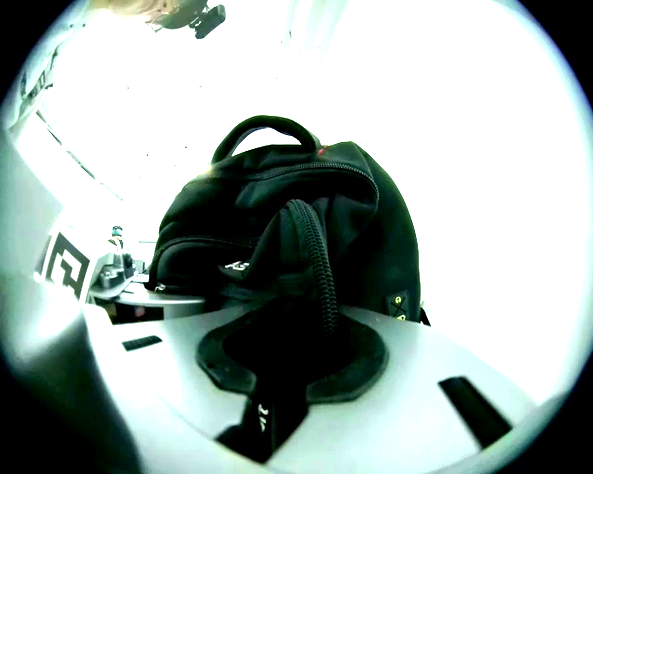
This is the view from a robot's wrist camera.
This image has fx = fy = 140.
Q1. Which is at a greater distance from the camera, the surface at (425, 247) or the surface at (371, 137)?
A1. Of the pair the surface at (425, 247) and the surface at (371, 137), the one farther out is the surface at (371, 137).

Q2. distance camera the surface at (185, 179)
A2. The surface at (185, 179) is at a depth of 2.84 m.

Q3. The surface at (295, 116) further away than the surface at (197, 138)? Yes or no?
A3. No

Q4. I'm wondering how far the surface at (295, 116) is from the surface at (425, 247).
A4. The estimated distance from the surface at (295, 116) to the surface at (425, 247) is 2.22 m.

